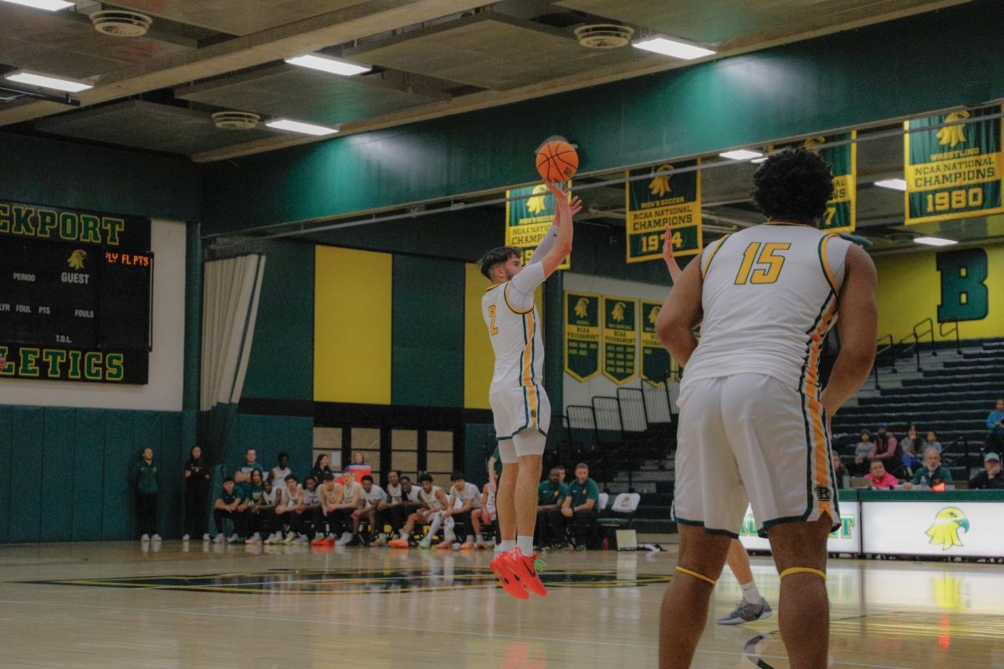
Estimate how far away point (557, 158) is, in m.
8.57
